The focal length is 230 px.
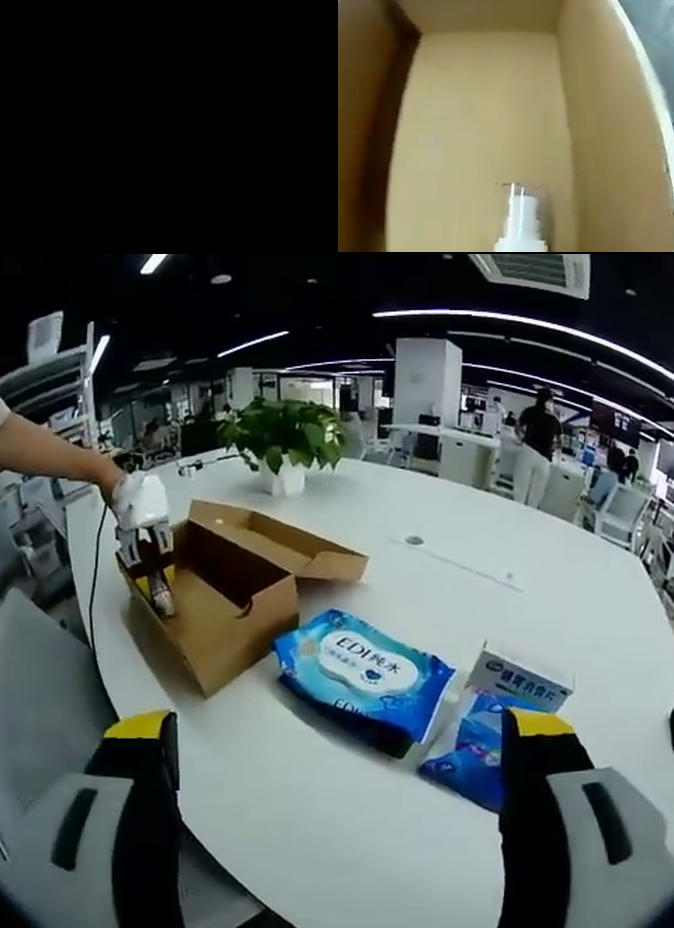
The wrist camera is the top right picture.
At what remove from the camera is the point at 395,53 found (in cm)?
18.2

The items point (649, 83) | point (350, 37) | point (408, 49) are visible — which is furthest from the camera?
point (408, 49)

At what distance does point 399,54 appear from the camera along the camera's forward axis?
0.613ft

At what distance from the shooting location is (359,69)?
0.440ft

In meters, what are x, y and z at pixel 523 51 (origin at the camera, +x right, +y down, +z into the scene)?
(0.014, -0.066, 0.196)

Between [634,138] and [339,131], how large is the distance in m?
0.152

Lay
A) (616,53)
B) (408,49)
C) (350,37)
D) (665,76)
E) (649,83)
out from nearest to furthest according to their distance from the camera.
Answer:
1. (649,83)
2. (616,53)
3. (350,37)
4. (408,49)
5. (665,76)

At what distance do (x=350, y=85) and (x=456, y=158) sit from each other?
9.0cm

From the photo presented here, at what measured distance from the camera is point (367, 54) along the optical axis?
0.142m

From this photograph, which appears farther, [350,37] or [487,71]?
[487,71]

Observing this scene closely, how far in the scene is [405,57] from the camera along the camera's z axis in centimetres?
18.8

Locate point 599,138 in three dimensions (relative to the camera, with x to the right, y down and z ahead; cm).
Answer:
(4.7, 0.5, 10.9)

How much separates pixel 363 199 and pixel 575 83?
161 mm

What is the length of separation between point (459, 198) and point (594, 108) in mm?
96

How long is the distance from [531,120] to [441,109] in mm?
66

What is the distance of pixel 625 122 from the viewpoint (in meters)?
0.085

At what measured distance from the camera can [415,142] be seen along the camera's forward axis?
0.499 feet

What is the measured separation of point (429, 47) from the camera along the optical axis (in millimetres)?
196

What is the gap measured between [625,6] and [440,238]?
0.367 m

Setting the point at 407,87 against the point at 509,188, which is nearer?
the point at 509,188

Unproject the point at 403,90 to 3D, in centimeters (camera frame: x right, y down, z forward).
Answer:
(-8.1, -3.3, 17.3)

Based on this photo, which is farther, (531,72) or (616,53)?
(531,72)

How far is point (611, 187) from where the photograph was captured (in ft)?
0.302
